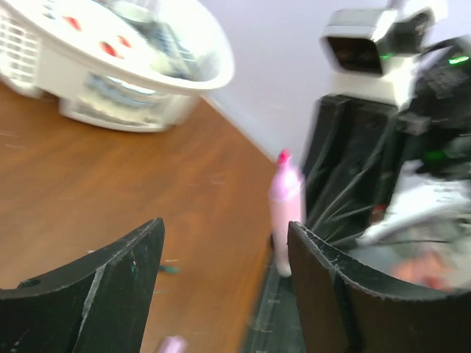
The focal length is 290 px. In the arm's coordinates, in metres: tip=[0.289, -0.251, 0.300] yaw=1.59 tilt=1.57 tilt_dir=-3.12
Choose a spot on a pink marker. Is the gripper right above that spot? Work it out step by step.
Pink marker: at (287, 196)
Where the gripper would land: (89, 339)
Offset right in the image: about 0.039 m
Offset up in the image: about 0.030 m
Image right, in the arm's axes = (cos(yaw), sin(yaw)) = (cos(1.59), sin(1.59)) = (-0.019, 1.000)
Image up, in the arm's axes = (-sin(yaw), cos(yaw)) = (-1.000, -0.019)
Move = offset right * image right + offset up * image up = 0.039 * (-0.019, 1.000) + 0.030 * (-1.000, -0.019) = (-0.031, 0.038) m
New position = tip + move = (0.289, -0.251) + (-0.031, 0.038) = (0.258, -0.213) m
Distance to move = sqrt((-0.031)^2 + 0.038^2) = 0.049 m
Lined up (within 0.02 m)? 0.049 >= 0.02, so no
